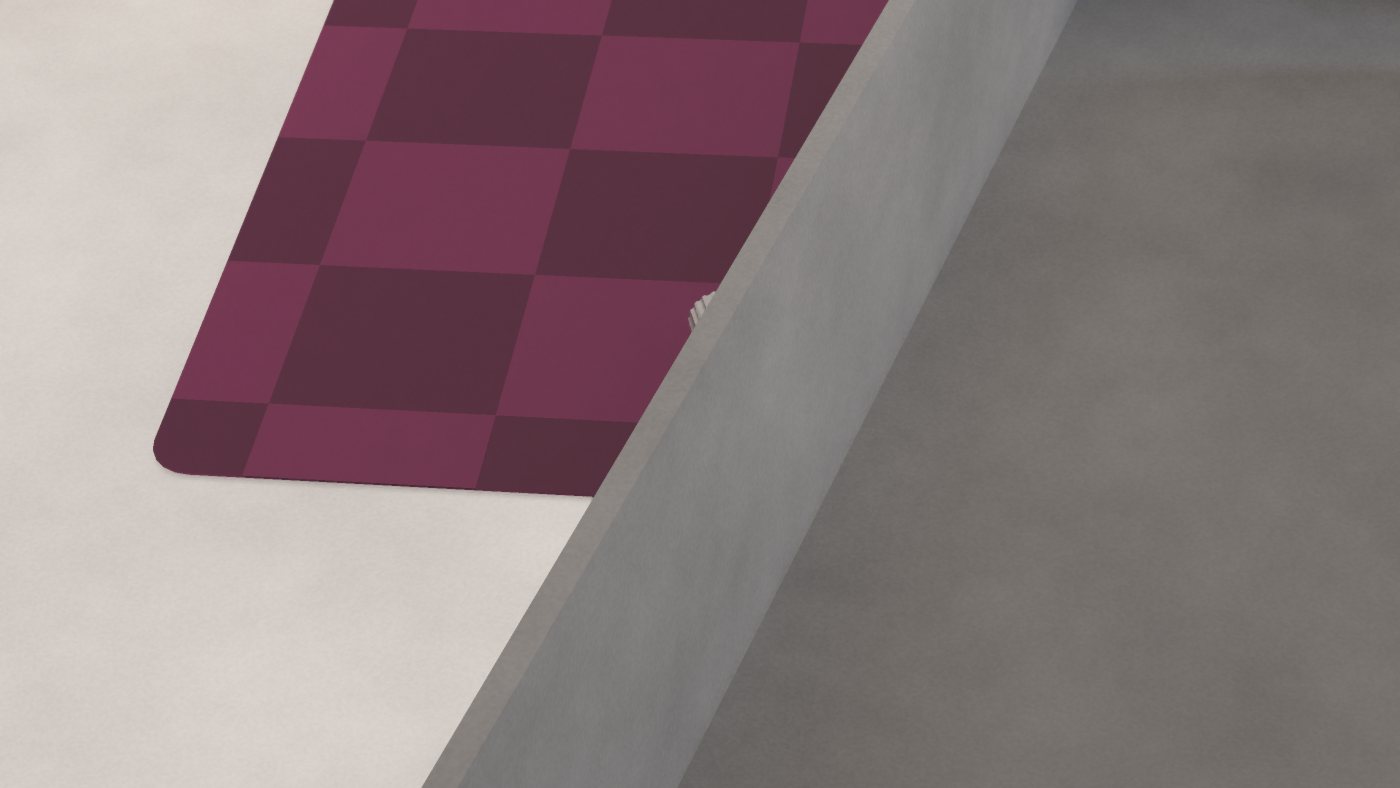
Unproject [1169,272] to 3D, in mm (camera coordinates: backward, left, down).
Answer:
(-599, -91, -24)

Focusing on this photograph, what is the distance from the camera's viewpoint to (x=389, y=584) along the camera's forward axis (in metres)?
0.543

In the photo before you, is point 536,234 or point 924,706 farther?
point 536,234

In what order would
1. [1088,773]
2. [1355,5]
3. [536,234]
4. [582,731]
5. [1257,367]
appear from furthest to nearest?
[1355,5] → [536,234] → [1257,367] → [1088,773] → [582,731]

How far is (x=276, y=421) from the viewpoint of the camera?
57.9 cm

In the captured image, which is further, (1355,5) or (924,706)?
(1355,5)

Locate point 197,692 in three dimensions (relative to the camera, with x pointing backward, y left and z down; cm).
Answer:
(-52.4, 8.5, 5.1)

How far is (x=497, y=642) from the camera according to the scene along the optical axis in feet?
1.741

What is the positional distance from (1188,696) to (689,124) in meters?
0.194

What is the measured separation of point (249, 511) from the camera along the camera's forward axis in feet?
1.836

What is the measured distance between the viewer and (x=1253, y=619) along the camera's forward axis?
52.3cm

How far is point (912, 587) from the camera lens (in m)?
0.533

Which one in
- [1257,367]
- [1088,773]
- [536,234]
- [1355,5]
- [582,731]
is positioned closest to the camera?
[582,731]

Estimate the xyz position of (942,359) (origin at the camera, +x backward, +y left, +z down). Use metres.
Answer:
(-0.581, -0.046, -0.006)

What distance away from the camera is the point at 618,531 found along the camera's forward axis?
17.49 inches

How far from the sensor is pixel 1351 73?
65.0 cm

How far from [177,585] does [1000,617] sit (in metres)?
0.145

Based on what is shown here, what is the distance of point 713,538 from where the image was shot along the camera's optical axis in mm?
490

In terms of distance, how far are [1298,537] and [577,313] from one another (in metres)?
0.148

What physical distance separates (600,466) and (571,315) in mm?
46

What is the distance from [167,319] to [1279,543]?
22.0 centimetres

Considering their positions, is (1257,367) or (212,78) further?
(212,78)

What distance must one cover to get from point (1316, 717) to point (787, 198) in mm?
121
